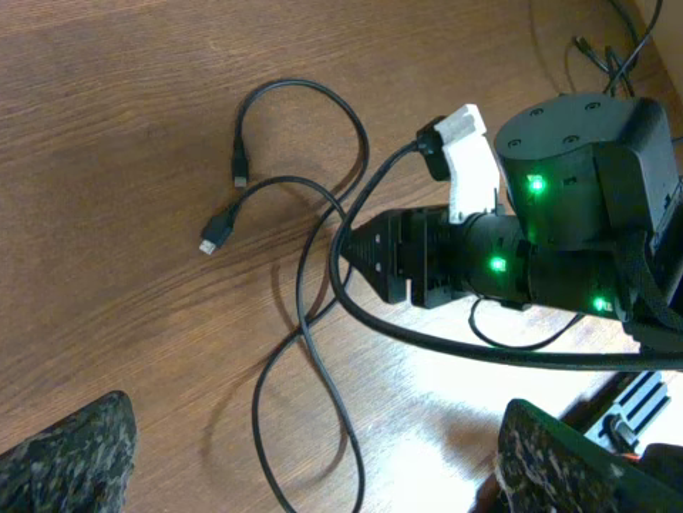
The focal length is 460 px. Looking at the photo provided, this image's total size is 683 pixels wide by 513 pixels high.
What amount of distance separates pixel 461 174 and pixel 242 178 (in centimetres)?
20.8

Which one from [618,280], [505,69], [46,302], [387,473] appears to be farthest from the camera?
[505,69]

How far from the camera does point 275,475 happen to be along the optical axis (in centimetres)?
40.3

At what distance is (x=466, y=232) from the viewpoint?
311 mm

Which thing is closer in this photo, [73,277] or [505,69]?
[73,277]

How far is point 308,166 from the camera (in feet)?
1.528

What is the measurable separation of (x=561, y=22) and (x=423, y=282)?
0.573 meters

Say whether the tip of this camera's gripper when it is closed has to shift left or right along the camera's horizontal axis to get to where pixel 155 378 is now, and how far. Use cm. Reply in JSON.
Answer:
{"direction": "left", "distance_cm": 14.9}

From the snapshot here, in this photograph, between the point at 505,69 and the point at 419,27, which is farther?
the point at 505,69

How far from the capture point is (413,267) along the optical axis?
31.8 cm

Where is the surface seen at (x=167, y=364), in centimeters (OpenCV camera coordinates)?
(-14.6, 9.0, 38.0)

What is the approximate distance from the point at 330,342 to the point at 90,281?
21.7cm

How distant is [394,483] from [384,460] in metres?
0.024

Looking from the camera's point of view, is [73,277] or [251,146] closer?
[73,277]

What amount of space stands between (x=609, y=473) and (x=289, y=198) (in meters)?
0.404

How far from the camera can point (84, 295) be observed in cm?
36.3

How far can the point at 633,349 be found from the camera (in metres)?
0.619

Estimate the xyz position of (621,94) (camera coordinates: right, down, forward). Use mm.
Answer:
(421, -244, 705)

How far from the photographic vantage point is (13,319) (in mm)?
340

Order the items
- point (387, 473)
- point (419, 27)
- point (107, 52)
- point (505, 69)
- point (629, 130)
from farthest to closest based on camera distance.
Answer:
point (505, 69), point (419, 27), point (387, 473), point (107, 52), point (629, 130)

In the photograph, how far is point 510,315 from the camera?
0.542 metres

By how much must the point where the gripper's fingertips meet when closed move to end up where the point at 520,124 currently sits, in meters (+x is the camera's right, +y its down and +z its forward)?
(0.096, -0.102, 0.145)

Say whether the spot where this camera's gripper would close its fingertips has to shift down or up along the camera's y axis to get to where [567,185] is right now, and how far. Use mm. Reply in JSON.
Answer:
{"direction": "up", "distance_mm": 66}

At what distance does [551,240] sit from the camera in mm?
240

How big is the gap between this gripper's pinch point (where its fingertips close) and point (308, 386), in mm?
345

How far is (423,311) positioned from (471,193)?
200 millimetres

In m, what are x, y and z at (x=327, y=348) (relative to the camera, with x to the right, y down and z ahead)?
(-0.013, 0.088, 0.442)
